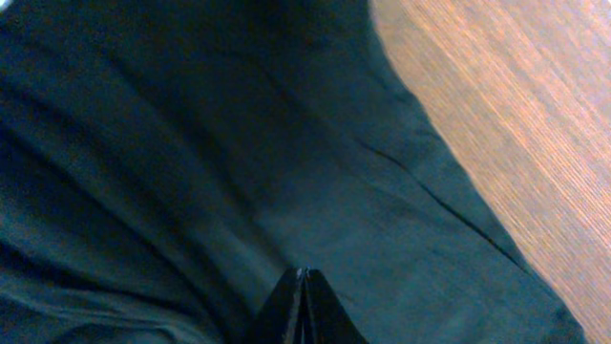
the black fabric seen at (x=225, y=156) offset from the fingertips along pointing direction (cm): 5.7
EE vertical move in image to aim at the black fabric seen at (x=225, y=156): up
sideways alignment to the black fabric seen at (x=225, y=156) (cm): 3.5 left
